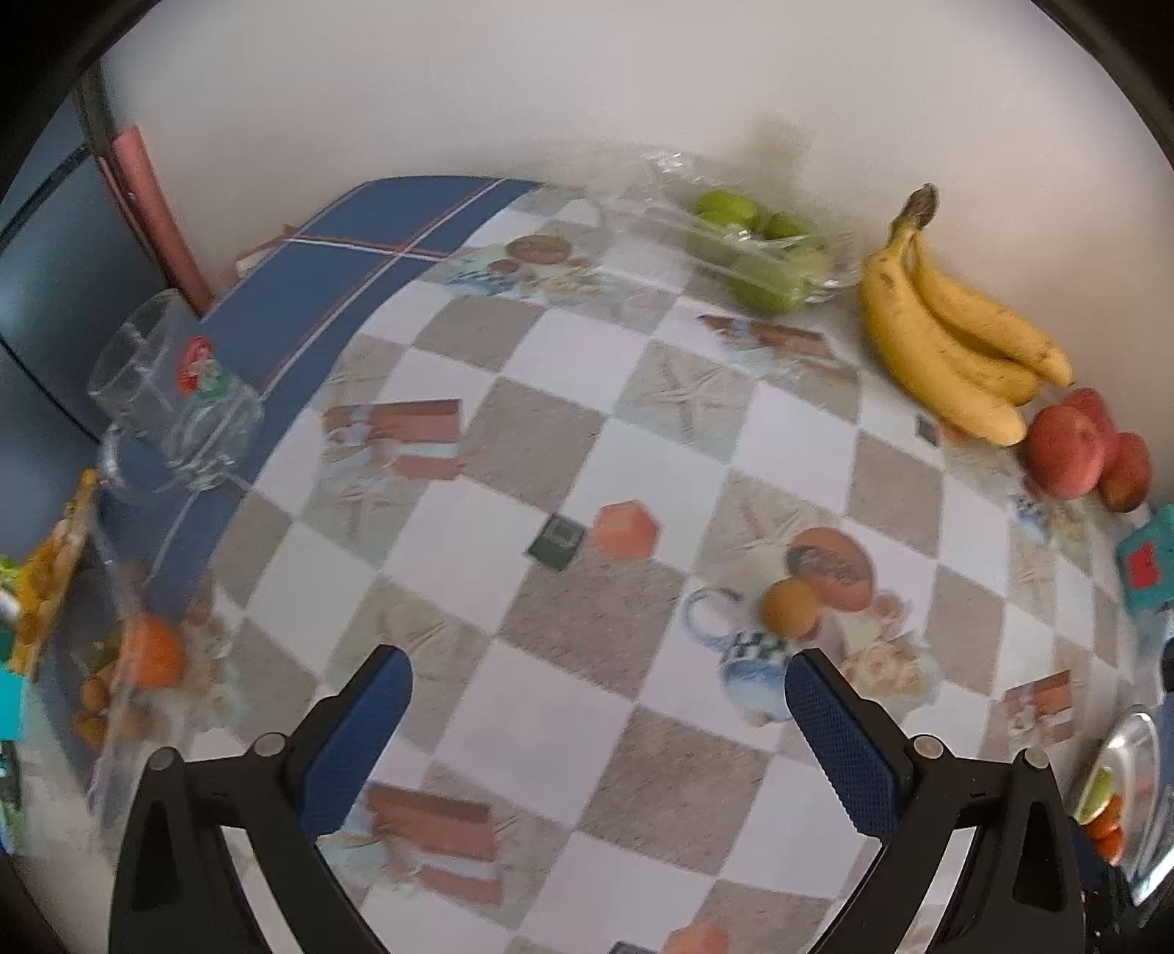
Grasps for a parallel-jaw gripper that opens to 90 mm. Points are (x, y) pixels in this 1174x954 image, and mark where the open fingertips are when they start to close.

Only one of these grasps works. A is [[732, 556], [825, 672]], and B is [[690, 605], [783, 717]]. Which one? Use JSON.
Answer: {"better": "A", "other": "misses"}

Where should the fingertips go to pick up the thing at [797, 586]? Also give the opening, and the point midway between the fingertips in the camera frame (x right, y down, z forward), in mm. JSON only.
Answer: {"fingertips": [[759, 568], [806, 658]], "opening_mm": 48, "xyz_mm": [85, 44, 188]}

